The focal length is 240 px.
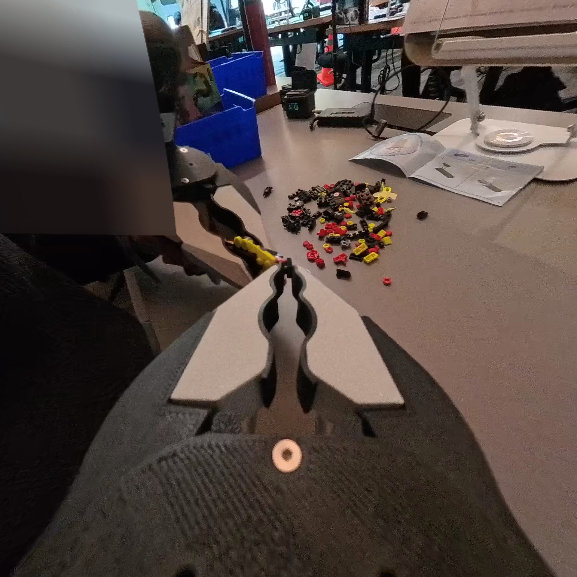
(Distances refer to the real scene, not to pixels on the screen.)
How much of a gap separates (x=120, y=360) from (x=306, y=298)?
21.6 centimetres

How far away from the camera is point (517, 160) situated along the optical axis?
1.183ft

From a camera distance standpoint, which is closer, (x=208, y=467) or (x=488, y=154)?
(x=208, y=467)

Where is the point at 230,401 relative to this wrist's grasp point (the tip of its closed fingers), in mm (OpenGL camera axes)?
(-16, -45, 88)

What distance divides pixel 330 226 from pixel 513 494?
0.30 m

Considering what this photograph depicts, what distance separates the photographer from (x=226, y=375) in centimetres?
7.1

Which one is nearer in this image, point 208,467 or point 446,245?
point 208,467

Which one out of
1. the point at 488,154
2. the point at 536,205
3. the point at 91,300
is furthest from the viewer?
the point at 488,154

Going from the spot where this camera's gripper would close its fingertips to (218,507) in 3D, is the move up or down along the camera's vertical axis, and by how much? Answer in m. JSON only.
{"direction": "down", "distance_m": 0.053}

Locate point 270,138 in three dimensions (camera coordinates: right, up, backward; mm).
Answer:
(-46, 382, -617)

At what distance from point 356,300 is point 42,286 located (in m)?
0.30

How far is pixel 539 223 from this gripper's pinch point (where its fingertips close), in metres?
0.33

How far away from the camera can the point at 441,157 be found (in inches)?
15.65

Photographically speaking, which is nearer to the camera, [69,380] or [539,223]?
[69,380]

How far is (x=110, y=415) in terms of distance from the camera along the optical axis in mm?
61

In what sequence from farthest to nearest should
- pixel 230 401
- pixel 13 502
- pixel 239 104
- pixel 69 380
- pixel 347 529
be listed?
1. pixel 239 104
2. pixel 69 380
3. pixel 13 502
4. pixel 230 401
5. pixel 347 529

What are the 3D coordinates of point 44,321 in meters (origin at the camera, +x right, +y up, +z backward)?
(-0.207, -0.028, -0.205)

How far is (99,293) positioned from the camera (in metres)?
1.29

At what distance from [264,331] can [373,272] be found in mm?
222

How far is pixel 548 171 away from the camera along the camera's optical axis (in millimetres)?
332

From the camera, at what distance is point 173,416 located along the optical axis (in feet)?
0.20

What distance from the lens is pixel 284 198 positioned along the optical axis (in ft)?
1.38

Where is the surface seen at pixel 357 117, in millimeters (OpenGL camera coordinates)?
(156, 386, -547)

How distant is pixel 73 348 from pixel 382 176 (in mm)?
465

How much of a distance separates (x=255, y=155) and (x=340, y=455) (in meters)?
0.60

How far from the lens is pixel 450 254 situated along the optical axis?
277 mm

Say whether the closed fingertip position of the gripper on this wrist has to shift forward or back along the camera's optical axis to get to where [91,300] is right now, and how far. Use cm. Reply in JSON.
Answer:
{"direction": "forward", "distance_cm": 11.5}
